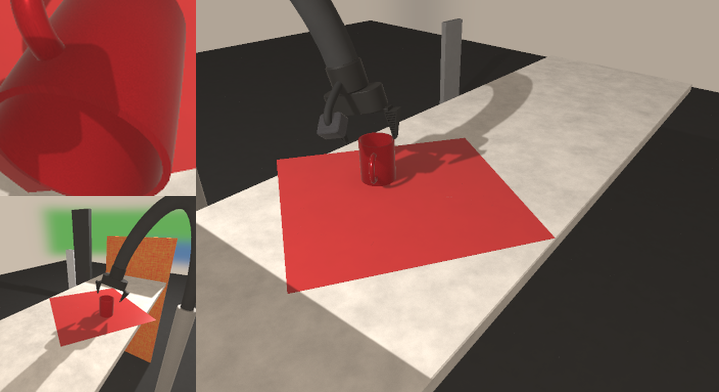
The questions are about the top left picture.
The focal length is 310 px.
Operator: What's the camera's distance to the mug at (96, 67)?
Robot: 90 mm.
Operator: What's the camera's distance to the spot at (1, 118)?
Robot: 119 mm.
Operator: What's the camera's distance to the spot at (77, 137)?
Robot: 154 mm.
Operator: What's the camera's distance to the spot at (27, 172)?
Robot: 130 mm.
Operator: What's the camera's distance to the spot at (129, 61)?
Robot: 96 mm.
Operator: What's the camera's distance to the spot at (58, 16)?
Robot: 119 mm.
